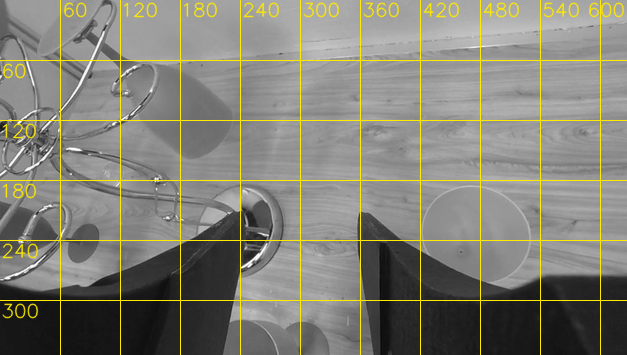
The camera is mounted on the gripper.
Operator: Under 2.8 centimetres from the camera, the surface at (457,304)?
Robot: No
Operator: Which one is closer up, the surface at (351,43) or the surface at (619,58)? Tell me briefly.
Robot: It looks like the surface at (619,58) is nearer.
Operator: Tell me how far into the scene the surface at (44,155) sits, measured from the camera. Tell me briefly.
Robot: Close to 25.0 centimetres.
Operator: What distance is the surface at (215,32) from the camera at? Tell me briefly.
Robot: 64.9 centimetres from the camera.
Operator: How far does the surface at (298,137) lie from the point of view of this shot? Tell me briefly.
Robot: I'd say 56.6 centimetres.
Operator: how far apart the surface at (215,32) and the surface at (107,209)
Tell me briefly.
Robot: approx 40.6 centimetres
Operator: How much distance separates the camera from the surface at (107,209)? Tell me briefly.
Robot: Looks like 64.7 centimetres.
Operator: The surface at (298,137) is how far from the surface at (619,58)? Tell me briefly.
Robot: Roughly 46.5 centimetres.
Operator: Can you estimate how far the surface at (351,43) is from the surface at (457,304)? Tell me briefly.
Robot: Roughly 62.3 centimetres.
